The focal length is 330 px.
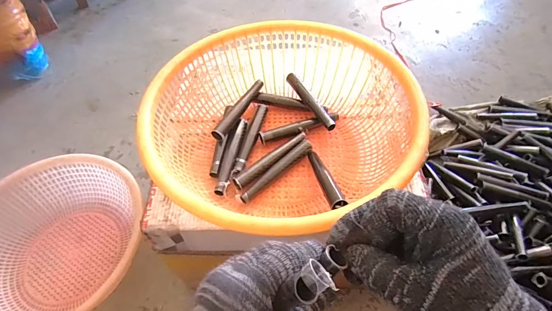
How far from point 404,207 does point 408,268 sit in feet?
0.125

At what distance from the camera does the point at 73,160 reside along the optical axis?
799 mm

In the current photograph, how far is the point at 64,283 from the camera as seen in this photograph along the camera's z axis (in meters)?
0.745

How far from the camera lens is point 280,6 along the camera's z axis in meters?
1.360

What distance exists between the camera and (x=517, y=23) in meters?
1.224

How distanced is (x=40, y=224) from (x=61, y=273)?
15.9 cm

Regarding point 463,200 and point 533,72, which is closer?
point 463,200

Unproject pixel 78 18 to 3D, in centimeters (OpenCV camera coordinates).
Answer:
(-81.8, -56.6, 137.0)

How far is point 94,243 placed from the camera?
80.0cm

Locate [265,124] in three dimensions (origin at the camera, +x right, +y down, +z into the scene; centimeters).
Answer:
(-1.9, -5.8, 61.5)

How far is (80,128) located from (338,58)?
84.8cm

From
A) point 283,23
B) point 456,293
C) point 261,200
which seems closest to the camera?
point 456,293

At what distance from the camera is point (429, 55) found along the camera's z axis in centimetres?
115.9

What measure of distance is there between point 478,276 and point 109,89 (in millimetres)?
1204

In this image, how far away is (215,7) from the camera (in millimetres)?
1393

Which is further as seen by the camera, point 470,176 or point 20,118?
point 20,118

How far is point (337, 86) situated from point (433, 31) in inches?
33.08

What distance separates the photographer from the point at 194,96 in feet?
1.935

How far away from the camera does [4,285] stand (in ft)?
2.374

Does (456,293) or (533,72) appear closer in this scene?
(456,293)

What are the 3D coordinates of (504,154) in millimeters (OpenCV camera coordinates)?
(558, -3, 810)

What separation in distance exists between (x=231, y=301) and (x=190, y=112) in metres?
0.438

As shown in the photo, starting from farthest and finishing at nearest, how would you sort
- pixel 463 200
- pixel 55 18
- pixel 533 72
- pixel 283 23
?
pixel 55 18, pixel 533 72, pixel 463 200, pixel 283 23
